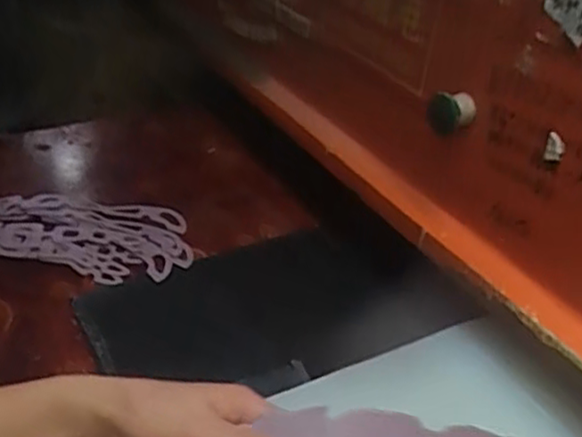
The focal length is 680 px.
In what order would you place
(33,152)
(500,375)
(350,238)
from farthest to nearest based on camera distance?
(33,152) > (350,238) > (500,375)

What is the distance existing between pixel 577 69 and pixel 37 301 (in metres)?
0.519

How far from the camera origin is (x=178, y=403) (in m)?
0.352

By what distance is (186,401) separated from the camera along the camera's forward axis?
355mm

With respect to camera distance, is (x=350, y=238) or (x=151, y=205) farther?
(x=151, y=205)

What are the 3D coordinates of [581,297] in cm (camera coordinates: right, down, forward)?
(23.8, 6.5, 57.3)

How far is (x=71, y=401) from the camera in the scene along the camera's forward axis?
35.2 centimetres

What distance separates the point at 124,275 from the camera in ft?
2.369

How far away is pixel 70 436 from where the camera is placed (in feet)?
1.147

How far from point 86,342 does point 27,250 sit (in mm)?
163

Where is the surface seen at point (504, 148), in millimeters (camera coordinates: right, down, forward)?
(169, -55, 549)

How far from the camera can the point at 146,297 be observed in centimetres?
70.5

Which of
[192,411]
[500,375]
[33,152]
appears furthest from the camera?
[33,152]

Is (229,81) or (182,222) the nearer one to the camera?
(182,222)

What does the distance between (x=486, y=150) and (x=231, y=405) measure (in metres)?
0.317

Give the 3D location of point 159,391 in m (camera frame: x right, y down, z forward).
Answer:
(-0.069, 0.092, 0.359)

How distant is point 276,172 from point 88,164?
0.306 meters

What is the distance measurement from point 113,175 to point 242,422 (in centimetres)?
69.0

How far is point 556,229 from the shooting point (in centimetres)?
52.9

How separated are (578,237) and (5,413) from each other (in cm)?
41.1

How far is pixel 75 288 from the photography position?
0.698m

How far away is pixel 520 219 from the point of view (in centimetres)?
56.1
